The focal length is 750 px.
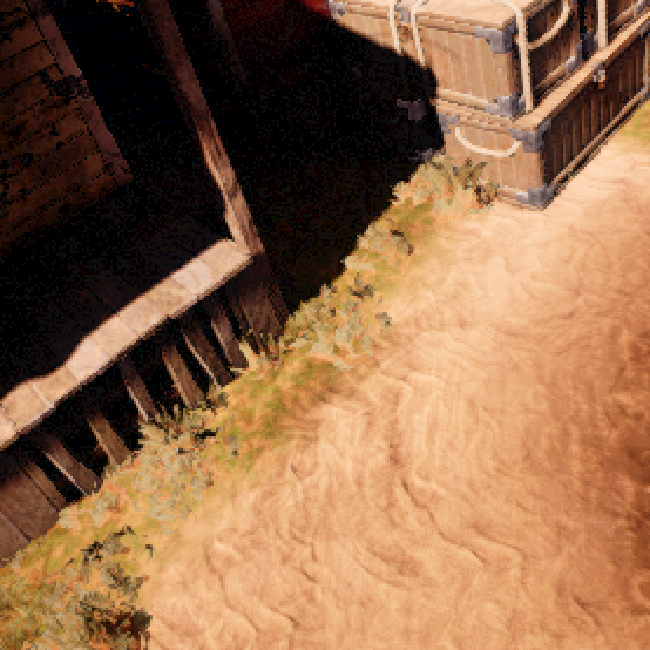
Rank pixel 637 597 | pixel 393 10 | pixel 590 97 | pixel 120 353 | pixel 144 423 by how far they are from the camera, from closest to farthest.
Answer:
pixel 637 597
pixel 120 353
pixel 144 423
pixel 393 10
pixel 590 97

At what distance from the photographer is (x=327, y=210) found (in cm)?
744

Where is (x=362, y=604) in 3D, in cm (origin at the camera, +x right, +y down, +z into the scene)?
(21, 163, 466)

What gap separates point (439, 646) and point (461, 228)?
3.63 meters

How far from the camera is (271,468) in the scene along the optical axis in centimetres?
547

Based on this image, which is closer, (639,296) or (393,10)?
(639,296)

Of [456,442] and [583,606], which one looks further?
[456,442]

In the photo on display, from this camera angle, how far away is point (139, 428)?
5.77 meters

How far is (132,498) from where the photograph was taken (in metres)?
5.59

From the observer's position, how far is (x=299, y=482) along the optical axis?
5.32m

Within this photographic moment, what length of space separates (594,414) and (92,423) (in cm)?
346

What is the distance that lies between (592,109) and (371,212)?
218 centimetres

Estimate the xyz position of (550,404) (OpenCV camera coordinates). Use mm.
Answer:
(1520, 516, 5292)

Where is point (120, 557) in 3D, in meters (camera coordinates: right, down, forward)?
(-1.42, 1.57, 5.26)

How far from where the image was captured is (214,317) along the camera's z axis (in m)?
5.73

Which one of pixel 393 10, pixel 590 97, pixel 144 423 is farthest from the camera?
pixel 590 97

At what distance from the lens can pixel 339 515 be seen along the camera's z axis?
5.10 meters

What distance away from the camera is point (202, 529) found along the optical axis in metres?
5.28

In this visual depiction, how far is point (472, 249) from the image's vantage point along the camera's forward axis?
6554 millimetres

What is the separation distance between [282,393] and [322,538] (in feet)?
4.29

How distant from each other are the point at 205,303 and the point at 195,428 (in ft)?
3.23

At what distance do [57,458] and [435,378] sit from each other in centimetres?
277

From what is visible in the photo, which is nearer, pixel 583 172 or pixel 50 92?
pixel 50 92
